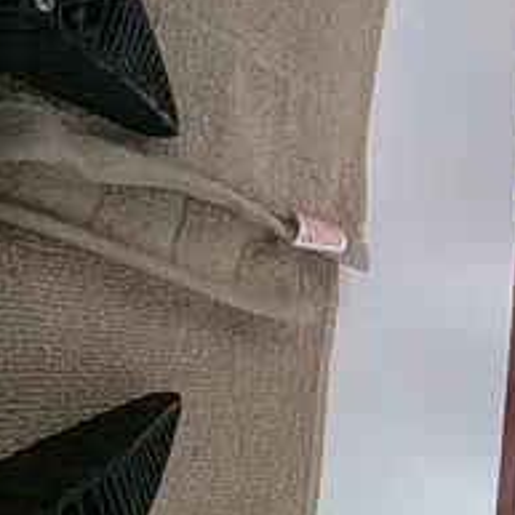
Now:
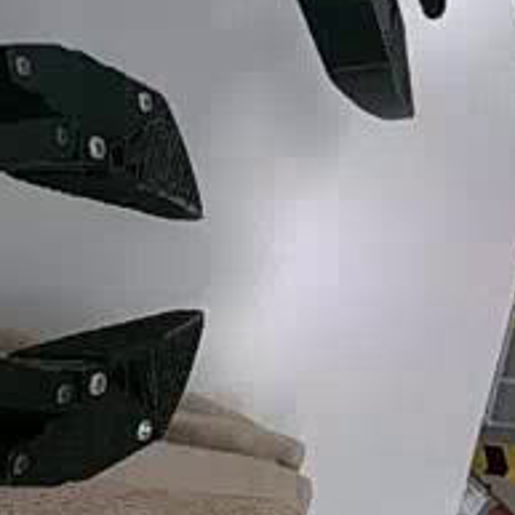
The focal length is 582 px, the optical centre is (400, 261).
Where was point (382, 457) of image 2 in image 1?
[460, 70]
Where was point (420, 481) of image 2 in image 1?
[492, 103]
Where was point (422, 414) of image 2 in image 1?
[484, 36]
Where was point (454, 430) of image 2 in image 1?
[511, 61]
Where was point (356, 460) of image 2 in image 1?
[439, 67]
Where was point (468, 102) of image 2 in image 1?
out of view
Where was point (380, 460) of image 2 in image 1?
[458, 72]
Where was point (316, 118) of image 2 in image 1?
out of view
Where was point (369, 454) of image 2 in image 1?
[449, 64]
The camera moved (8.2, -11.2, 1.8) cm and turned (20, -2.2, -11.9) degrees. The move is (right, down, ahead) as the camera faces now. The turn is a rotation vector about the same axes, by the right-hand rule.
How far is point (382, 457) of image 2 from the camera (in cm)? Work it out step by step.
Match in image 1: (460, 70)
Lens distortion: small
Corrected for the turn = (460, 70) rotated by (-20, 2.2, 11.9) degrees = (495, 296)
Parallax in y = 296 - 457 = -161 px
Pixels from centre = 296 - 261 = 35 px
Depth = (focal length * move down - pixels from centre * move ahead) / parallax = (582 * (-11.2) - 35 * 1.8) / (-161) = (-6518.4 - 63) / (-161) = -6581.4 / (-161) = 40.9 cm
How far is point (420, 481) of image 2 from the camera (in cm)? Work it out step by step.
Match in image 1: (492, 103)
Lens distortion: small
Corrected for the turn = (492, 103) rotated by (-20, 2.2, 11.9) degrees = (522, 332)
Parallax in y = 332 - 481 = -149 px
Pixels from centre = 332 - 261 = 71 px
Depth = (focal length * move down - pixels from centre * move ahead) / parallax = (582 * (-11.2) - 71 * 1.8) / (-149) = (-6518.4 - 127.8) / (-149) = -6646.2 / (-149) = 44.6 cm
